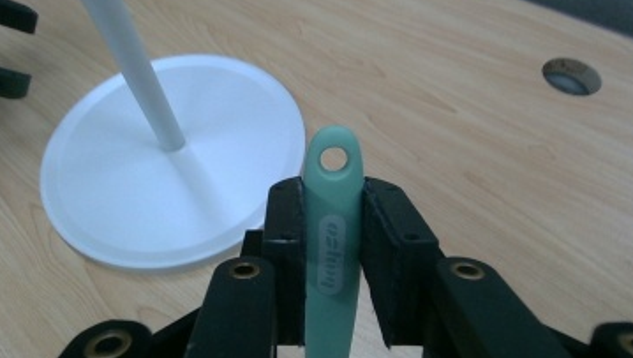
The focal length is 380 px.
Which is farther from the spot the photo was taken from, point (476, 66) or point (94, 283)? point (476, 66)
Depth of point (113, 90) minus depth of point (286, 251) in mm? 256 mm
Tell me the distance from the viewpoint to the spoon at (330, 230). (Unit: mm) 104 mm
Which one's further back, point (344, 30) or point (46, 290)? point (344, 30)
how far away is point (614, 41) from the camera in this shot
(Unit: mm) 385 mm
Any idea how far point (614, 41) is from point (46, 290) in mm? 531 mm
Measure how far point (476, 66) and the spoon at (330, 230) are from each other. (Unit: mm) 323 mm
